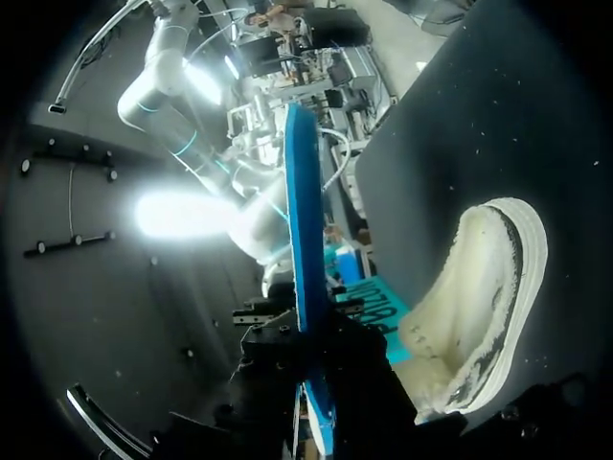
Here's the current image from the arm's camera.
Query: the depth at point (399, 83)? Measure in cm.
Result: Close to 114.4 centimeters.
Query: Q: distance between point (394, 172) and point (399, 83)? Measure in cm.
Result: Looks like 145.3 centimeters.
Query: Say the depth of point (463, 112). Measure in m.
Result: I'd estimate 0.120 meters.
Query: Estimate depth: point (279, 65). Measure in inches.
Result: I'd estimate 60.1 inches.
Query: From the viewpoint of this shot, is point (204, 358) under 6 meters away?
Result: Yes
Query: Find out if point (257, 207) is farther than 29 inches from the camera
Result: No
